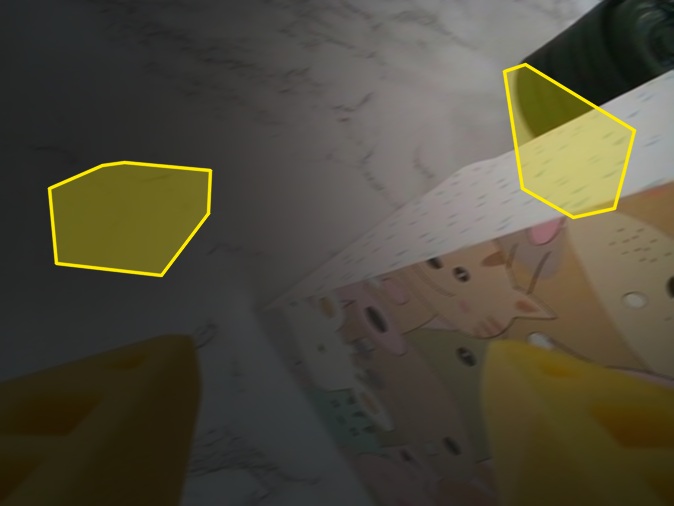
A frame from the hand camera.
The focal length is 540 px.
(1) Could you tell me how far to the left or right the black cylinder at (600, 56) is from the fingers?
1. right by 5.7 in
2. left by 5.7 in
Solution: 1. right by 5.7 in
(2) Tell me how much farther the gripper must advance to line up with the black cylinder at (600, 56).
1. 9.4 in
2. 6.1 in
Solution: 1. 9.4 in
